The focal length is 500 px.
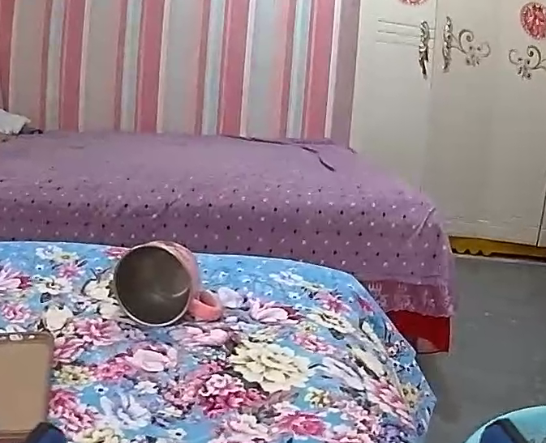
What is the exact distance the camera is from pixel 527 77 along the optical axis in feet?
8.075

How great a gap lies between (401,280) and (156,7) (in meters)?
2.509

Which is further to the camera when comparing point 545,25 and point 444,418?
point 545,25

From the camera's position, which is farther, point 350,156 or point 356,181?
point 350,156

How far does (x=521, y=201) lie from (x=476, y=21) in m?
1.039

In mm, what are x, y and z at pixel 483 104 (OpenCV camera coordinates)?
(1129, -655, 2498)

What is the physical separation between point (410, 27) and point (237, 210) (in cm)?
177.4

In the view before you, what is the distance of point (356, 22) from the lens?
8.548 ft

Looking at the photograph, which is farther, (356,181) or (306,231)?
(356,181)

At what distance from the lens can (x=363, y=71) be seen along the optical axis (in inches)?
96.09

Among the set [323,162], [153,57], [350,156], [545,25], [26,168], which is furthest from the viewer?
[153,57]

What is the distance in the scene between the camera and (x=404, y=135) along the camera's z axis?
252.5cm

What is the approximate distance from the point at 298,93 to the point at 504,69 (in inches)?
49.67

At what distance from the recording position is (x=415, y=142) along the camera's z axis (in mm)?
2537

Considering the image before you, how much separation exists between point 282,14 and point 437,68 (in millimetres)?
1054

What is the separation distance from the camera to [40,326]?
0.434 m

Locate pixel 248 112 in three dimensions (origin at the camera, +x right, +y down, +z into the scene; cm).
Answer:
(-15.1, -68.3, 308.6)

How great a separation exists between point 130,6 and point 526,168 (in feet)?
8.449

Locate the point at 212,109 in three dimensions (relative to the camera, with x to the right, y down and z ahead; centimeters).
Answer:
(-37.7, -70.6, 307.3)

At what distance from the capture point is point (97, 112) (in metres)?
3.042

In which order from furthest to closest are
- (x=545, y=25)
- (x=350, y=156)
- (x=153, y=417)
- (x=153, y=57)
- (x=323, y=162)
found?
1. (x=153, y=57)
2. (x=545, y=25)
3. (x=350, y=156)
4. (x=323, y=162)
5. (x=153, y=417)

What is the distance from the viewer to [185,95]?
304.6 centimetres

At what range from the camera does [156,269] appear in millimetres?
477
